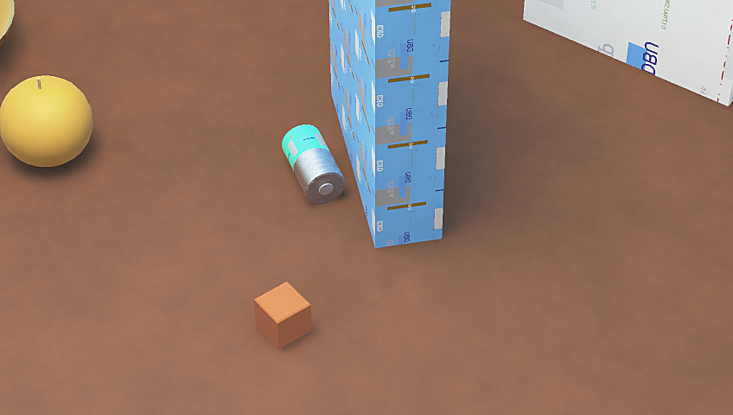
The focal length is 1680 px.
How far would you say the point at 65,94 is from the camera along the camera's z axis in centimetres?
133.2

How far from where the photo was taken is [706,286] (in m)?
1.267

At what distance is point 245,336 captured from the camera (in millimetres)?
1232

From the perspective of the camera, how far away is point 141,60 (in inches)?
57.66

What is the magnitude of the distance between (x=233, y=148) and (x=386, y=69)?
245mm

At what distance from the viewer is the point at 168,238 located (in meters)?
1.307

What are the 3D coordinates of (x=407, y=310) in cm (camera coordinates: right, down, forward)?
(3.1, 7.7, 125.0)

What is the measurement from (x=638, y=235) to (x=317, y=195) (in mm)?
252

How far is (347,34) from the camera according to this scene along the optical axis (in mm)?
1287

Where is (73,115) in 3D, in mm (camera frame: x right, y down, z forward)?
(-231, -73, 1329)

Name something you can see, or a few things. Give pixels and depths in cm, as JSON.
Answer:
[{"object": "battery", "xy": [313, 164], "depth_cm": 131.9}]

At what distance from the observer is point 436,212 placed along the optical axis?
4.209 feet

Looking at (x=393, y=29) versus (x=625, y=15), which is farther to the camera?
(x=625, y=15)

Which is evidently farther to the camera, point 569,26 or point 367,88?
point 569,26

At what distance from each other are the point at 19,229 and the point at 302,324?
9.91 inches

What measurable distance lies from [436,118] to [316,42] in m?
0.293

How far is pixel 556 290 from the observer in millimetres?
1264

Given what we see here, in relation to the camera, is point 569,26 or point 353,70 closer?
point 353,70
